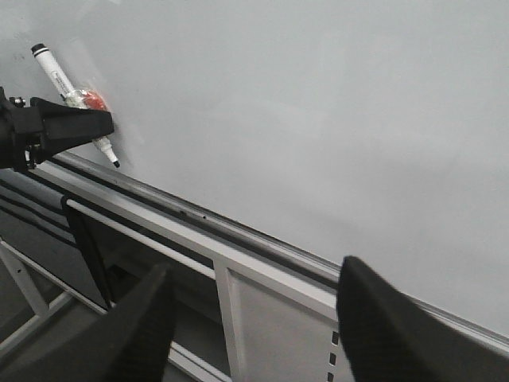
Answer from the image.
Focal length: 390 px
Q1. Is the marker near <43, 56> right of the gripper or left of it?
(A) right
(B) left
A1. (B) left

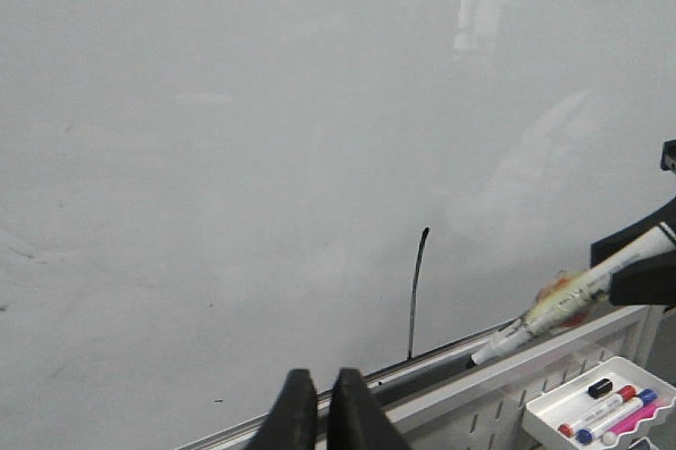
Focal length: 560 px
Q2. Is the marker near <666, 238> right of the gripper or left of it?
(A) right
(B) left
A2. (A) right

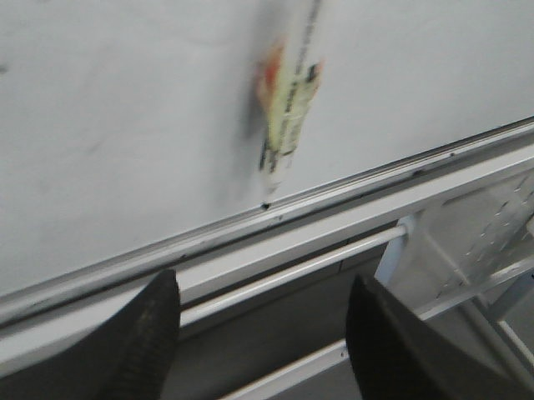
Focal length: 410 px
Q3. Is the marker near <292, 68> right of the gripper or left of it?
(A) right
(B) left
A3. (A) right

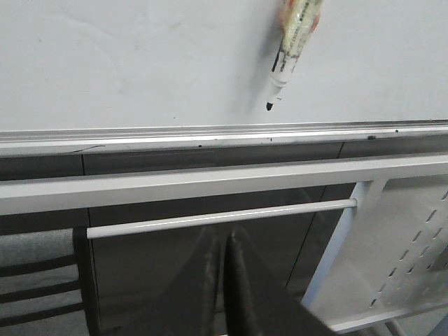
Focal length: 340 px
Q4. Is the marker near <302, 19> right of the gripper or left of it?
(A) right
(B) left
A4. (A) right

